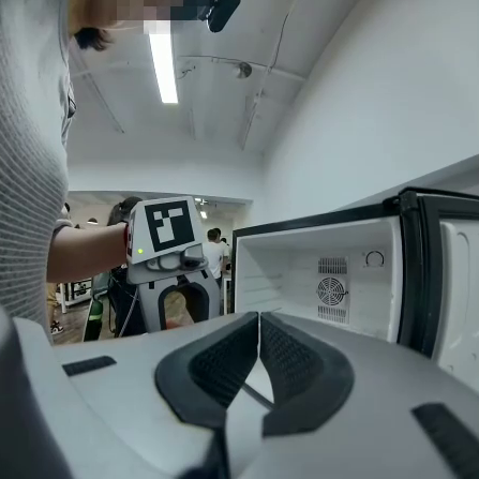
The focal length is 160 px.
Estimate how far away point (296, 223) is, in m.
0.310
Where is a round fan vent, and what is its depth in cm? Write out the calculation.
Location: (331, 292)
Opposite edges: (320, 281), (341, 302)
Size in pixels = √((341 − 320)² + (302 − 281)²) = 30 px
Real size ≈ 8.3 cm
Distance from the camera = focal length × real size / size in pixels = 160 × 8.3 / 30 = 44.3 cm
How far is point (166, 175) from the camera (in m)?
2.301
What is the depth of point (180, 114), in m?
2.017
